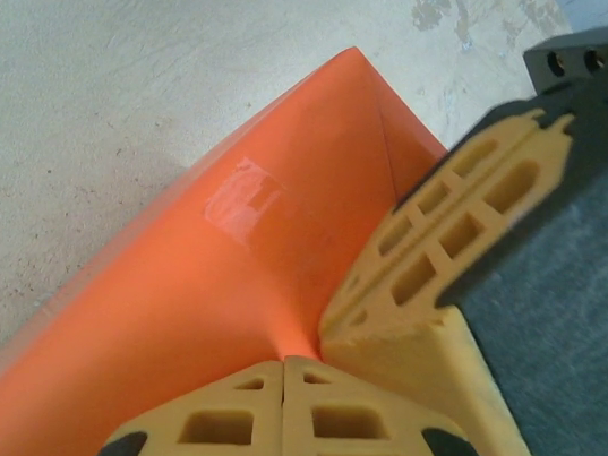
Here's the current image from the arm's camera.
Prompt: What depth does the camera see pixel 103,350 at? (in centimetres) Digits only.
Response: 7.7

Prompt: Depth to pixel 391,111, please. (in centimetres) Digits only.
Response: 12.2

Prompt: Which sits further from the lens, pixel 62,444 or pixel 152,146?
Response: pixel 152,146

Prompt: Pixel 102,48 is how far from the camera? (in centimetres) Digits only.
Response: 22.9

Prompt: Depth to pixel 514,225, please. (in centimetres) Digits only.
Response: 6.7

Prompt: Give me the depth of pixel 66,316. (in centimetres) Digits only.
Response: 7.8

